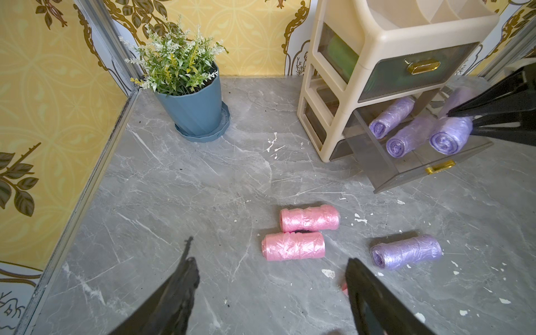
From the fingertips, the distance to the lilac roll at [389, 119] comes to 33 centimetres.
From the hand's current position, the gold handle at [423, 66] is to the right.
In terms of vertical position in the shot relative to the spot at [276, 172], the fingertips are further down.
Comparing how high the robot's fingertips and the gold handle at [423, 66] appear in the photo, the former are lower.
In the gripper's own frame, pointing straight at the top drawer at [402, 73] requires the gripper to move up.
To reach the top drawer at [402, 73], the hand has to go right.
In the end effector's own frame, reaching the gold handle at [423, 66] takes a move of 22 centimetres right, 8 centimetres up and 23 centimetres forward.
